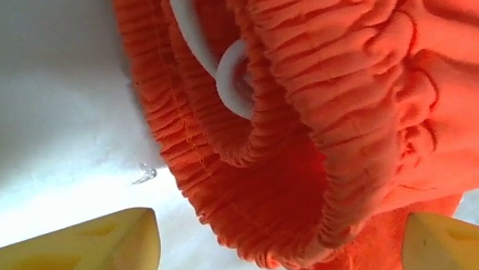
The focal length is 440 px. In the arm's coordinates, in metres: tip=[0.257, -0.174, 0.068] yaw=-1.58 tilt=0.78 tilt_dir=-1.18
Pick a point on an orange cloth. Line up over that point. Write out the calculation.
Orange cloth: pixel (394, 1)
Where the gripper would land: (186, 175)
Offset right in the picture ~ 0.032 m
Offset up in the picture ~ 0.048 m
Picture right, in the arm's axes = (cos(yaw), sin(yaw)) = (cos(-1.58), sin(-1.58)) = (-0.009, -1.000)
Picture up, in the arm's axes = (-sin(yaw), cos(yaw)) = (1.000, -0.009)
Move = offset right * picture right + offset up * picture up = 0.032 * (-0.009, -1.000) + 0.048 * (1.000, -0.009) = (0.048, -0.032) m
New position = tip + move = (0.257, -0.174) + (0.048, -0.032) = (0.305, -0.206) m
Length of the move = sqrt(0.048**2 + (-0.032)**2) = 0.058 m
Lined up before the move (within 0.02 m)? 0.058 >= 0.02, so no
